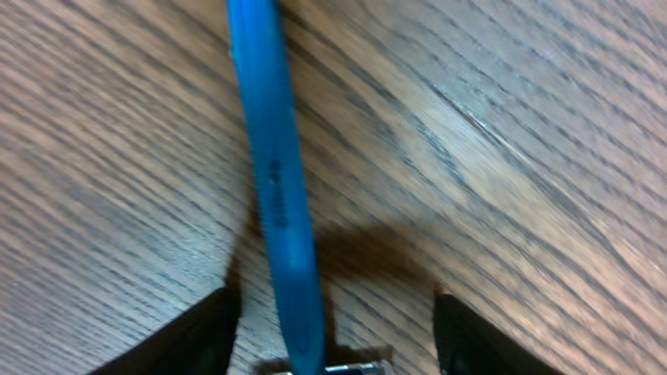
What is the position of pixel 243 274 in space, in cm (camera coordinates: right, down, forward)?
(-2.6, 2.4, 9.5)

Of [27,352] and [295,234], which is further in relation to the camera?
[27,352]

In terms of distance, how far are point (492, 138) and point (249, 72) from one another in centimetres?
6.1

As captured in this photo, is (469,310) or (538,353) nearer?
(469,310)

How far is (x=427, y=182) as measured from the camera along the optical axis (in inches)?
3.48

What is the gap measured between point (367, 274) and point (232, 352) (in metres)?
0.05

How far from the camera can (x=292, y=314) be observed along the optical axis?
7.9 cm

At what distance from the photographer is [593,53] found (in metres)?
0.08

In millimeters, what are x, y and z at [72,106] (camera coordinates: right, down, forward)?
(-65, -20, 83)

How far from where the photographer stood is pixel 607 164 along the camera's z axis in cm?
8.7

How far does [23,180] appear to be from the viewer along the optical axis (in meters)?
0.09

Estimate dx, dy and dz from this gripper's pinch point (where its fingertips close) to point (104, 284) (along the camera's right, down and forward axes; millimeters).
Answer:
(-64, -6, 0)

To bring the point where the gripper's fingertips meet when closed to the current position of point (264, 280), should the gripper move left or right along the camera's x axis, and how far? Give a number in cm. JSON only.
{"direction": "left", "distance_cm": 1.9}

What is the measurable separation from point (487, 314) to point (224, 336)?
7.4 centimetres

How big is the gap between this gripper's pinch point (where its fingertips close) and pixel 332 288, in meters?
0.006

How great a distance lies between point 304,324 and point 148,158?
5.7 centimetres

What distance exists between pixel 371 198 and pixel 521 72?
0.157ft

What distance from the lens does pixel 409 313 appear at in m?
0.10

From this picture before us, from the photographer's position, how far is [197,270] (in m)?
0.09

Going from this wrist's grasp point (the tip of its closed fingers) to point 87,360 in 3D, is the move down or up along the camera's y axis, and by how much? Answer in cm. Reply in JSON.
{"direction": "down", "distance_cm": 1.9}

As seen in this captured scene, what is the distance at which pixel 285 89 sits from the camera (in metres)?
0.07

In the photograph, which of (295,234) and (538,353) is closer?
(295,234)

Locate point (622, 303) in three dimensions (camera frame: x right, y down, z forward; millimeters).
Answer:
(84, 34, 98)

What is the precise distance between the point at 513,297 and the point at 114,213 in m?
0.11

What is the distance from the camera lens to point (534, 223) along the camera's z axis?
0.300 feet
